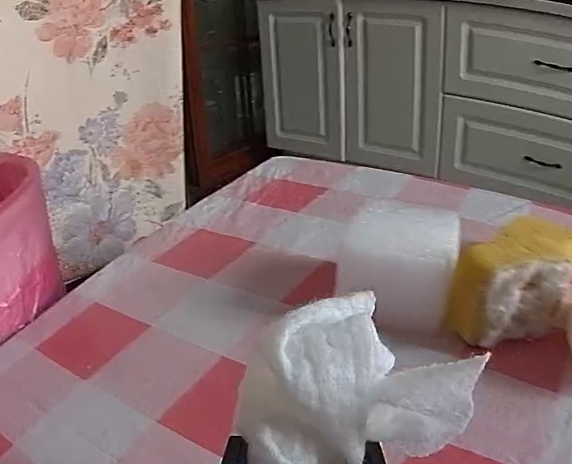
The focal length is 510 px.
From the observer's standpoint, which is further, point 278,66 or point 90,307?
point 278,66

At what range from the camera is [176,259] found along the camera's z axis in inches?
14.79

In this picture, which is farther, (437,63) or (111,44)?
(437,63)

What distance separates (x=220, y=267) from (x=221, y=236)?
0.156 ft

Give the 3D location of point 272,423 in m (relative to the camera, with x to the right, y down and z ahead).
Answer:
(-0.003, 0.042, 0.107)

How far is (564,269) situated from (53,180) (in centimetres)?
58.9

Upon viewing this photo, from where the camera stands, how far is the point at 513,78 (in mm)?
1484

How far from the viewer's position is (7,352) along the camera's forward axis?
29.3cm

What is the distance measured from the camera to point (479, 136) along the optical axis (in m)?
1.64

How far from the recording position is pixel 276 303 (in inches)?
12.36

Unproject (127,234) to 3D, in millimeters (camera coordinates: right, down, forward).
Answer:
(-234, -2, 742)

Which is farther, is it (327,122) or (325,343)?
(327,122)

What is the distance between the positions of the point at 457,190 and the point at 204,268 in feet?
0.78

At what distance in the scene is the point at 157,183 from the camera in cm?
76.9

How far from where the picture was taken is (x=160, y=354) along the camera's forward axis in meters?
0.28

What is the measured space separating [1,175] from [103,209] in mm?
287

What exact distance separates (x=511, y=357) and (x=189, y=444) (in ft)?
0.57

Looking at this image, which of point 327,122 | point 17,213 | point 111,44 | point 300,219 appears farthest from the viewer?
point 327,122

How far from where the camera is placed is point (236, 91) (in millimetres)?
2217

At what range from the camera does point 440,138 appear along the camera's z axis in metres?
1.73

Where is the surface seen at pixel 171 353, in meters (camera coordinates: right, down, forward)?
(-0.065, 0.067, 0.279)

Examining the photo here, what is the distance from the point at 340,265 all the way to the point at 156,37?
56.5 cm

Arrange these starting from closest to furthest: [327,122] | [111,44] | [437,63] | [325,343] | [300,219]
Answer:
[325,343], [300,219], [111,44], [437,63], [327,122]
